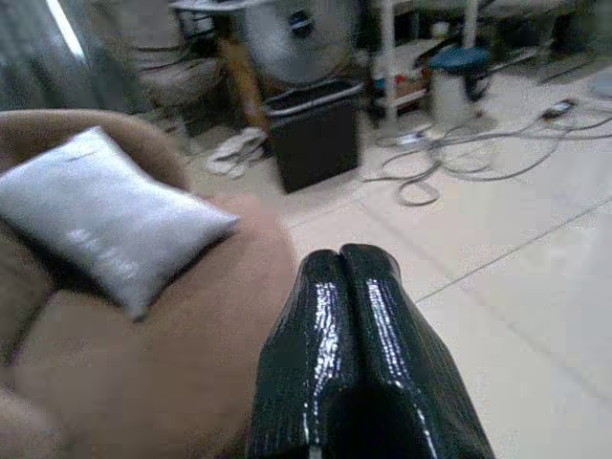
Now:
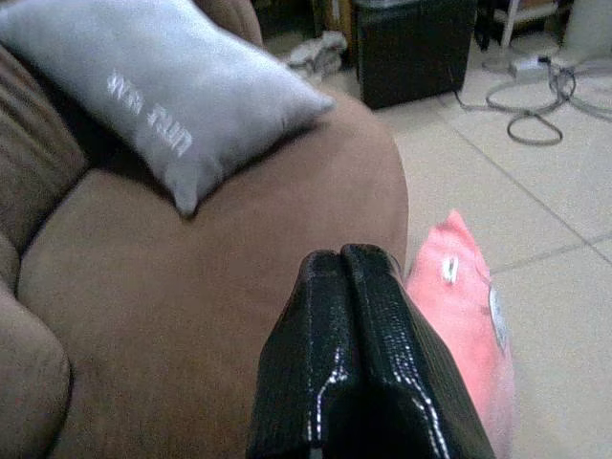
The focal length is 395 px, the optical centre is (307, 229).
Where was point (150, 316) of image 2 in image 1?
[118, 397]
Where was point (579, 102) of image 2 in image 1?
[449, 166]
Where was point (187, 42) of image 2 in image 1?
[126, 197]
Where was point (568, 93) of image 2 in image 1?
[440, 159]
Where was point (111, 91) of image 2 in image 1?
[74, 240]
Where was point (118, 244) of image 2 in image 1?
[88, 349]
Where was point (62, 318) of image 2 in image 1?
[52, 412]
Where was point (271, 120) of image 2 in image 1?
[192, 242]
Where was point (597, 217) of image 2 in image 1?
[463, 259]
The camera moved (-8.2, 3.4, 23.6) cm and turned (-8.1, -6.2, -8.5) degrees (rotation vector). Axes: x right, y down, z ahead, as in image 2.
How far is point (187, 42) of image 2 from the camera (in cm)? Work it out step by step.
In image 1: (126, 197)
Lens distortion: small
Without the rotation = (126, 197) rotated by (8.1, 6.2, 8.5) degrees = (182, 119)
Parallax in y = 119 - 42 = 77 px
Pixels from centre = 119 - 229 = -110 px
Depth = (focal length * move down - pixels from centre * move ahead) / parallax = (395 * 3.4 - (-110) * 23.6) / 77 = (1343 - (-2596)) / 77 = 3939 / 77 = 51.2 cm
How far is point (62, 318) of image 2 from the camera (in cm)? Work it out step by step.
In image 1: (52, 412)
Lens distortion: small
Without the rotation = (52, 412) rotated by (8.1, 6.2, 8.5) degrees = (101, 308)
Parallax in x = 101 - 62 = 39 px
Pixels from centre = 101 - 307 = -206 px
Depth = (focal length * move right - pixels from centre * move ahead) / parallax = (395 * (-8.2) - (-206) * 23.6) / 39 = (-3239 - (-4861.6)) / 39 = 1622.6 / 39 = 41.6 cm
